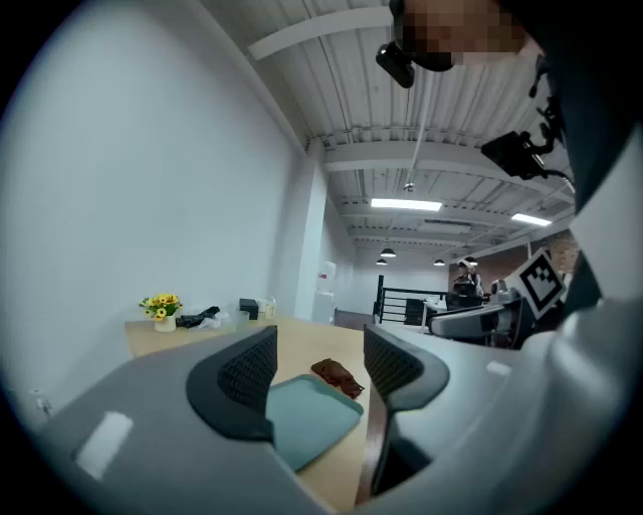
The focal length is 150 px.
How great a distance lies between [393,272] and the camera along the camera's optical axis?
4.92m

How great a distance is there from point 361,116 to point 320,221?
1.51m

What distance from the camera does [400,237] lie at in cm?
452.4

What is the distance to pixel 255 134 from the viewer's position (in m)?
1.09

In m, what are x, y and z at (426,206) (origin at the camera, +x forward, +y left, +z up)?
(2.222, -1.804, 0.815)

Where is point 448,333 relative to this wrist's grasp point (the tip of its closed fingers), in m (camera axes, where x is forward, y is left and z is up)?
(0.028, -0.145, -0.042)

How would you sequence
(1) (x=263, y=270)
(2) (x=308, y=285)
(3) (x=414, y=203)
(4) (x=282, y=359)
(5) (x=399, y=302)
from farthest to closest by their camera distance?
1. (5) (x=399, y=302)
2. (3) (x=414, y=203)
3. (2) (x=308, y=285)
4. (1) (x=263, y=270)
5. (4) (x=282, y=359)

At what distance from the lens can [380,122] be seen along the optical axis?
1.50 metres

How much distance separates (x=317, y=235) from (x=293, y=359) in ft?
5.38

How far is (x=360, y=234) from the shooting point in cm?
494.7

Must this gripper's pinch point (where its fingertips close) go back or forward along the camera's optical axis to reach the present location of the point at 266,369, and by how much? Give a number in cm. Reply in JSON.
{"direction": "back", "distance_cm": 2.1}

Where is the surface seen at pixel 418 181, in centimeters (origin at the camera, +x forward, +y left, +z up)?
(241.4, -184.3, 137.6)

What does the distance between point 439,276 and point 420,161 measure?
4.45 m

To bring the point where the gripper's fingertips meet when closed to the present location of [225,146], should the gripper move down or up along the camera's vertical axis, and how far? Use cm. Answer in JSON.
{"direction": "up", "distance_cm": 83.4}

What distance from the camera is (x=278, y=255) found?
163.0 centimetres

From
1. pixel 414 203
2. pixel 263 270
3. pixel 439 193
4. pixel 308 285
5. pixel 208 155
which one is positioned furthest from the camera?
pixel 439 193

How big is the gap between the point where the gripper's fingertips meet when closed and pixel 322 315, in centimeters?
232.8

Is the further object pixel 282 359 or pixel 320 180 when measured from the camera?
pixel 320 180

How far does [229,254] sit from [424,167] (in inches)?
97.86

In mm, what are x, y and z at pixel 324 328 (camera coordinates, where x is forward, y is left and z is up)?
(992, -23, -515)

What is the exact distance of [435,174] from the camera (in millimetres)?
2098

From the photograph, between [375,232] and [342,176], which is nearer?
[342,176]

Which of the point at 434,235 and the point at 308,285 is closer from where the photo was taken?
the point at 308,285

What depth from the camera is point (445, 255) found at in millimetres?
4465

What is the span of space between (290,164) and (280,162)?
0.748 feet

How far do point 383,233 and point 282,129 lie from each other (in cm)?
418.8

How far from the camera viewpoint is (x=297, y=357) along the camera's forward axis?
571 mm
